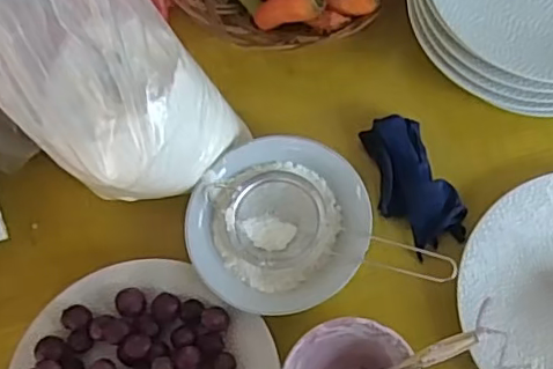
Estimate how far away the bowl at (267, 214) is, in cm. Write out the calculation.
Opposite edges: (184, 225), (372, 225)
Real size ≈ 15.1 cm
Apparent size = 372 − 184 = 188 px
Focal length ≈ 670 px
Depth = focal length × real size / apparent size = 670 × 15.1 / 188 = 53.8 cm
